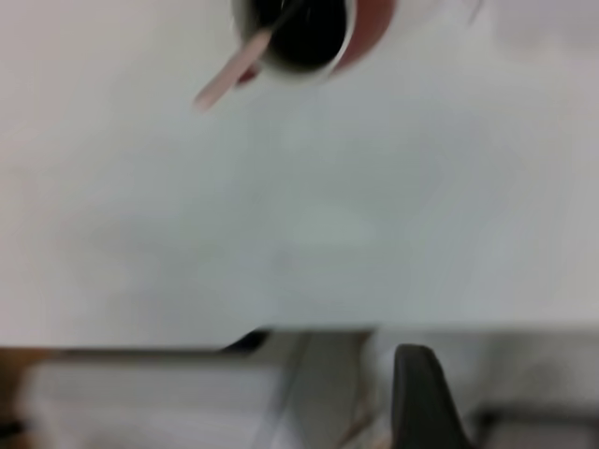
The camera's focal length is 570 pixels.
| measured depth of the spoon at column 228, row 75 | 35.8cm |
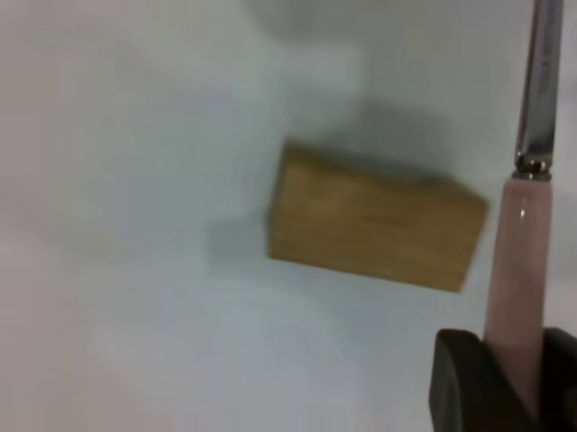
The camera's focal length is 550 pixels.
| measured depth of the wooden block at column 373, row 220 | 18.2cm |
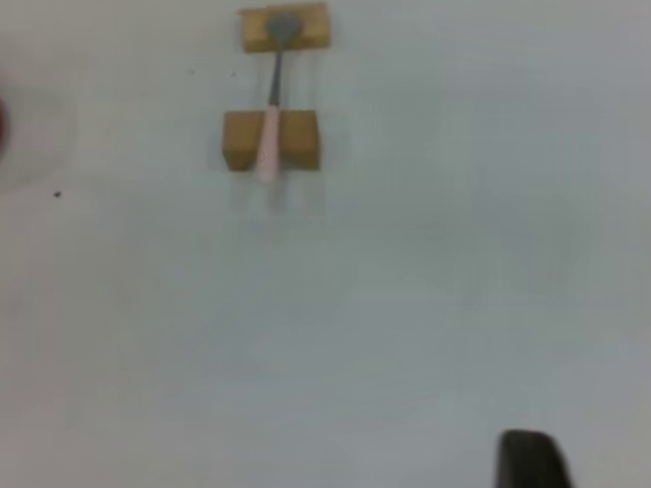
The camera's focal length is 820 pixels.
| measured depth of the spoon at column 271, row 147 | 52.2cm |
